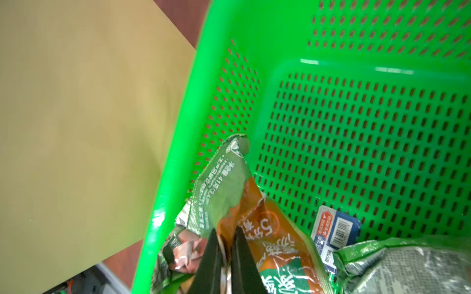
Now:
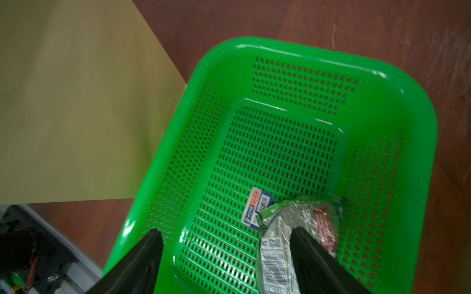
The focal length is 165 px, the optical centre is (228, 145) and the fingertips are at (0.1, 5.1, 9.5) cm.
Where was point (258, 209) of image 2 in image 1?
[332, 240]
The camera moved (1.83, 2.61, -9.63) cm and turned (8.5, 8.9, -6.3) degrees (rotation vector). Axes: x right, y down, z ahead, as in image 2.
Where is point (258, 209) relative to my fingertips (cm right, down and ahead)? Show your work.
In image 1: (332, 240)
Lens distortion: small
Corrected for the turn = (332, 240) rotated by (-8.5, -8.9, 6.3) degrees = (296, 276)
Parallax in y = 276 - 209 = 67 px
Pixels from centre = 276 - 145 = 131 px
Depth = (focal length × move down - pixels from centre × move ahead) / parallax = (165 × 2.61 - 131 × (-9.63)) / 67 = (430.65 - (-1261.53)) / 67 = 1692.18 / 67 = 25.3 cm
Right of the camera ≈ 4.5 cm
Down from the camera ≈ 9.1 cm
From the fingertips = (right, down, depth) - fingertips = (4.5, 9.1, 25.3) - (0.1, 5.1, 9.5) = (4.4, 4.0, 15.8) cm
If I closed now, would that point be between the fingertips? no
